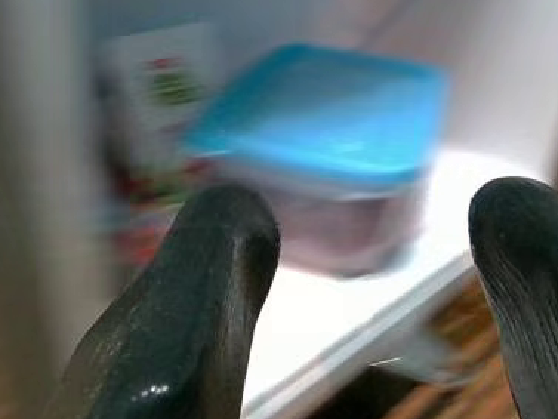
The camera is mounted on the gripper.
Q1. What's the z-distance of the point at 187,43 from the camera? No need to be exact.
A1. 36 cm

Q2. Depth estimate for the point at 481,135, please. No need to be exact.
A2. 47 cm

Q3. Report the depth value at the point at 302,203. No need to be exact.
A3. 33 cm

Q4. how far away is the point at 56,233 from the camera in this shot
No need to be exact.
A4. 16 cm

